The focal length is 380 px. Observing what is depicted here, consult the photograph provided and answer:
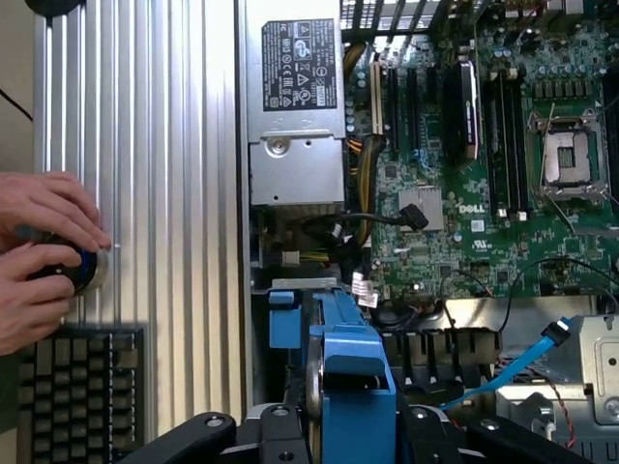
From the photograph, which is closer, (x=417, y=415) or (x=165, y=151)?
(x=417, y=415)

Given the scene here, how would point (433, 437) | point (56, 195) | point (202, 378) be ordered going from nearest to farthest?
point (433, 437), point (56, 195), point (202, 378)

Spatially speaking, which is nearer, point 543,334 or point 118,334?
point 543,334

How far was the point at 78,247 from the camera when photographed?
39.7 centimetres

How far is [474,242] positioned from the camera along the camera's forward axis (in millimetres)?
398

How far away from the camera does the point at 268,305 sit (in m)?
0.276

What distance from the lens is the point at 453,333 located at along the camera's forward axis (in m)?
0.325

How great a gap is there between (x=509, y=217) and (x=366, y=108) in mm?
186

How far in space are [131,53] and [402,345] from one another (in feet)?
1.452

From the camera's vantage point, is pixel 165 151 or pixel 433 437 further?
pixel 165 151

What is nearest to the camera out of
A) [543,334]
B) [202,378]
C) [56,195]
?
[543,334]

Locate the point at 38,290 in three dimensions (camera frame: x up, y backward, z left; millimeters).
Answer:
(-49, -345, 248)

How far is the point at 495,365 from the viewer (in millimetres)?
359

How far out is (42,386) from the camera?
15.47 inches

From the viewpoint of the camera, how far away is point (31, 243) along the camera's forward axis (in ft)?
1.262

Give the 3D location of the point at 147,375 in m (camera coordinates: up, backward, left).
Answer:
(-0.156, -0.423, 0.181)

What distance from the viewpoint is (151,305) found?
431 millimetres

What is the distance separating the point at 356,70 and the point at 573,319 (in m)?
0.318

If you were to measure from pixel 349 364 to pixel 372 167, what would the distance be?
0.242 meters

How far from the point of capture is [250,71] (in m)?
0.262

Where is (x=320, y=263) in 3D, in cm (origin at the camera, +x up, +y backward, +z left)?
(-2.4, -34.7, -1.1)

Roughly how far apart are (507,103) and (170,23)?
1.285 ft

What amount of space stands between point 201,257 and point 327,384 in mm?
349
